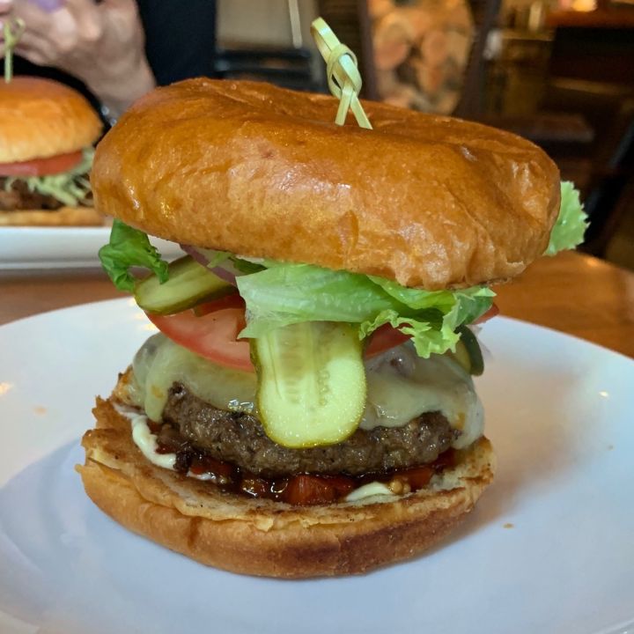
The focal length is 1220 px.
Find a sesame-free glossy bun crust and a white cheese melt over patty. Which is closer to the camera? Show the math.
Sesame-free glossy bun crust: pixel (328, 184), depth ≈ 27.9 cm
White cheese melt over patty: pixel (383, 373), depth ≈ 32.0 cm
Depths: 27.9 < 32.0
Answer: sesame-free glossy bun crust
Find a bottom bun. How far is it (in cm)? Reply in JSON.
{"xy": [267, 519], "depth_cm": 30.1}
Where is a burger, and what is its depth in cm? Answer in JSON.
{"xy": [306, 321], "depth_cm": 29.9}
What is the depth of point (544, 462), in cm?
36.4
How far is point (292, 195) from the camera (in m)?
0.279
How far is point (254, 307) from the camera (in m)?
0.290
